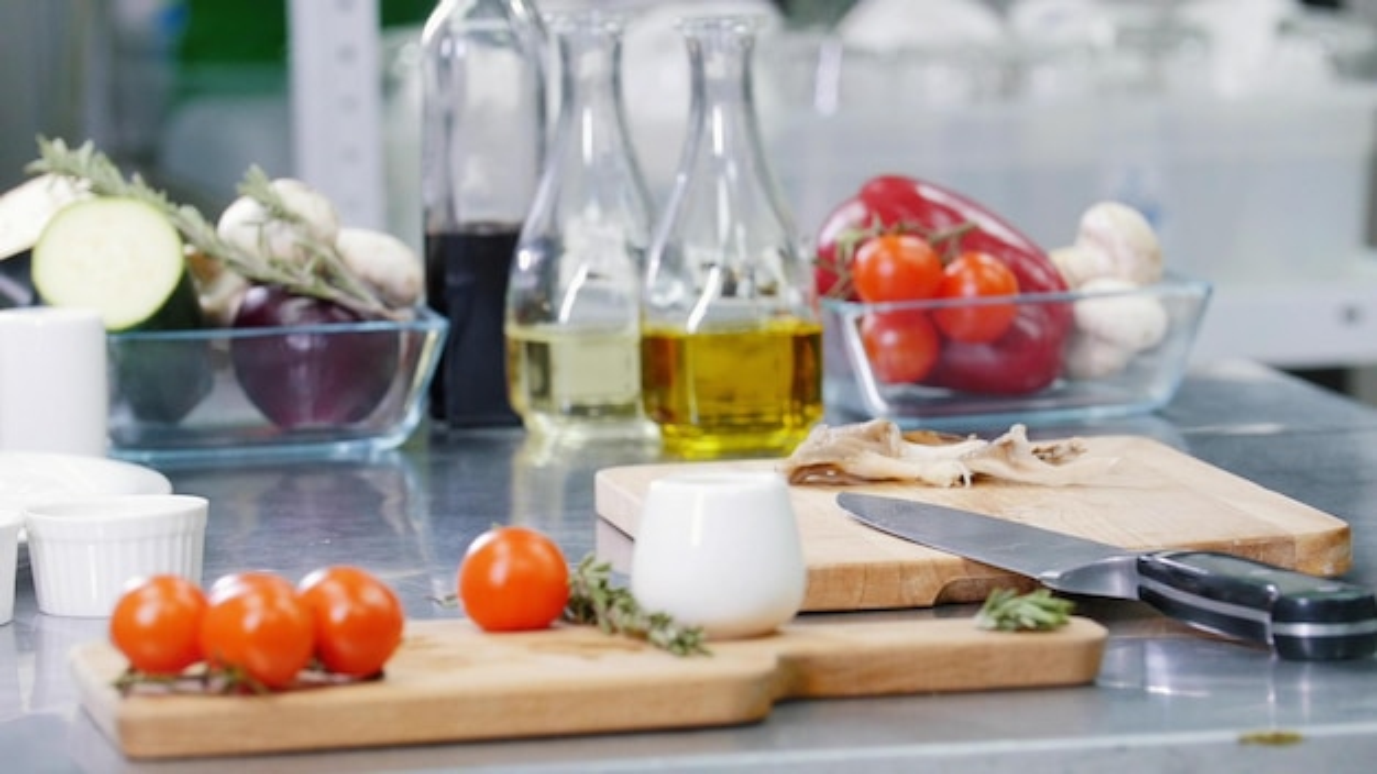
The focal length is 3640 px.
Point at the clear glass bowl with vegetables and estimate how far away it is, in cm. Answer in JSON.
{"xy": [236, 315], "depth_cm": 169.7}
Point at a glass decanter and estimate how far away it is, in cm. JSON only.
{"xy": [726, 278], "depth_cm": 165.4}
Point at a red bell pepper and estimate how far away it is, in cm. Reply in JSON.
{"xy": [957, 234], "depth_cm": 176.9}
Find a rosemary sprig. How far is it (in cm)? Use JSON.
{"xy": [203, 234], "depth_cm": 166.5}
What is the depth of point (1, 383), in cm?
159.7
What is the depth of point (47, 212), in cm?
170.7
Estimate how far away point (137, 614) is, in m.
1.20
